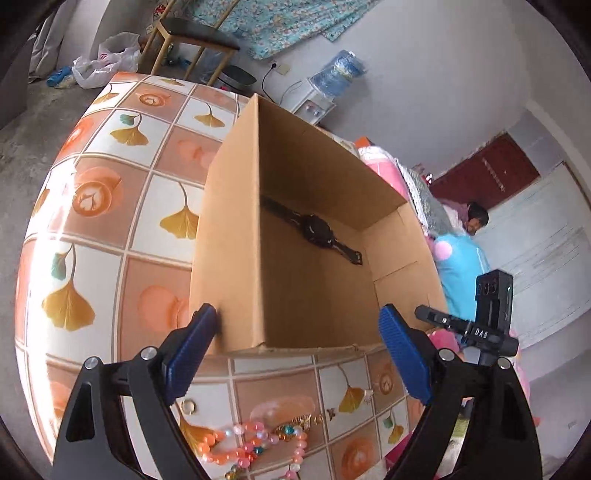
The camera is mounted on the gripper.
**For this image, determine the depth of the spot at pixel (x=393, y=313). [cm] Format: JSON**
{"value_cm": 9.6}

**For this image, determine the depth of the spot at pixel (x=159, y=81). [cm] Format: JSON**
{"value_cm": 25.5}

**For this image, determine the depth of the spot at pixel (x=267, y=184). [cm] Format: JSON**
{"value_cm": 25.2}

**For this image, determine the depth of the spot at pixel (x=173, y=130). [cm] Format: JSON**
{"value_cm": 23.6}

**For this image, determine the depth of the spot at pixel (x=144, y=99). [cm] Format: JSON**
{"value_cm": 22.1}

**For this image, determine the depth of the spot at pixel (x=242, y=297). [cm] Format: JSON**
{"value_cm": 9.5}

